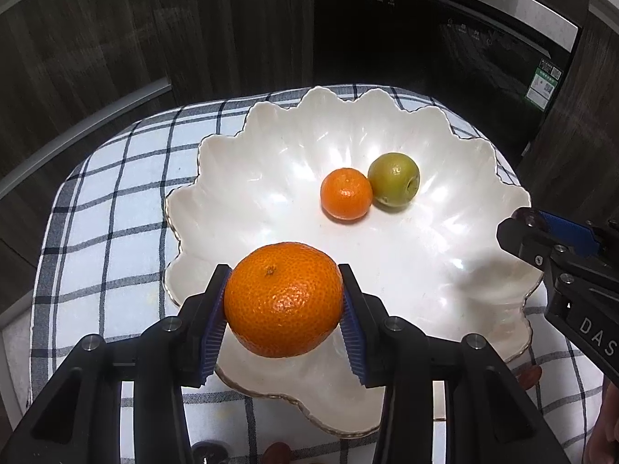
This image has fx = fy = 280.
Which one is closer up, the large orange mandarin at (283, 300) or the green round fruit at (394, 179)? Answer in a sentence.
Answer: In the depth comparison of the large orange mandarin at (283, 300) and the green round fruit at (394, 179), the closer one is the large orange mandarin.
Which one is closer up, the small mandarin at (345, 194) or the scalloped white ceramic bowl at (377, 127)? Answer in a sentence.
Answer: In the depth comparison of the small mandarin at (345, 194) and the scalloped white ceramic bowl at (377, 127), the closer one is the small mandarin.
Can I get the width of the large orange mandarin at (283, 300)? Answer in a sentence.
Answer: A gripper closing on the large orange mandarin at (283, 300) needs an opening of about 0.042 m.
